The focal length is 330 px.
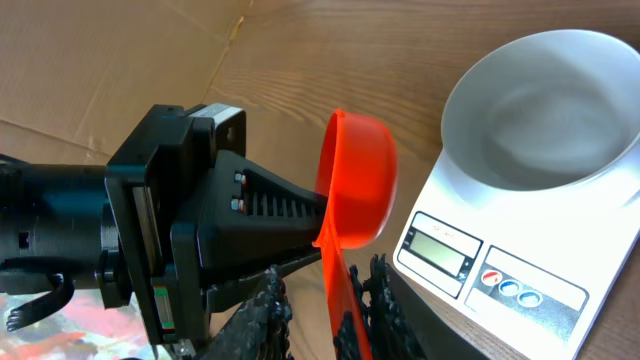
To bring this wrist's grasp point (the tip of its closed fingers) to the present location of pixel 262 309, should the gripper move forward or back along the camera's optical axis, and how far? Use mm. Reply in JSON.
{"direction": "back", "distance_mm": 21}

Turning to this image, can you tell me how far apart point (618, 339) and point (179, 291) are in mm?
275

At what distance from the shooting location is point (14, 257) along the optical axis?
0.392 feet

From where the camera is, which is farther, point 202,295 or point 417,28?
point 417,28

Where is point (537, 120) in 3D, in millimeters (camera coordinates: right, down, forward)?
(173, -45, 252)

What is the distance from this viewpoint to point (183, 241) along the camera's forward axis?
0.12 metres

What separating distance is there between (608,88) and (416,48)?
23.3 cm

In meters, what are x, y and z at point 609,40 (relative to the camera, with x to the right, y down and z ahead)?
(0.180, -0.085, 0.198)

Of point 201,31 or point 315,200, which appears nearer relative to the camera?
point 315,200

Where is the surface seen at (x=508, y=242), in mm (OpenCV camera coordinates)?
(151, 51, 254)

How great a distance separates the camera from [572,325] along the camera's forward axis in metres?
0.22

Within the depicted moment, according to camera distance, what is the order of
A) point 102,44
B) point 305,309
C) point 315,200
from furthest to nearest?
point 102,44 > point 305,309 > point 315,200

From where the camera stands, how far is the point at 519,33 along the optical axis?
0.33 metres

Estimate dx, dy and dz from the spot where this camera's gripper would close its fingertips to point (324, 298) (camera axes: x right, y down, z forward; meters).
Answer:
(0.009, 0.108, 0.291)

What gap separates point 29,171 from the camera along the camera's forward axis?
0.13m

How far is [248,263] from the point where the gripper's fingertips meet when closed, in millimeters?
57

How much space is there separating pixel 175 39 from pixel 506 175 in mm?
799

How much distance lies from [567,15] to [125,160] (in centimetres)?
38.5

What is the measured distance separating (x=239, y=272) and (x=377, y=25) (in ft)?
1.47

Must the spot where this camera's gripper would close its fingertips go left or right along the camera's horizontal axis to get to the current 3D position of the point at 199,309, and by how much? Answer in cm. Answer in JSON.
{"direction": "left", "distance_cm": 5.0}

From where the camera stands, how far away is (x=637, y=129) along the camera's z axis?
0.19 meters

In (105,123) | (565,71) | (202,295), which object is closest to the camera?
(202,295)

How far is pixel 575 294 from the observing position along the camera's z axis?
219mm

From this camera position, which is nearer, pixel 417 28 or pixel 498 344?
pixel 498 344

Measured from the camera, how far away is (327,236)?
122mm

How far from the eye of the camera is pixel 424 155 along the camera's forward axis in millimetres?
356

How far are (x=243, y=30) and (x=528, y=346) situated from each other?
2.778 feet
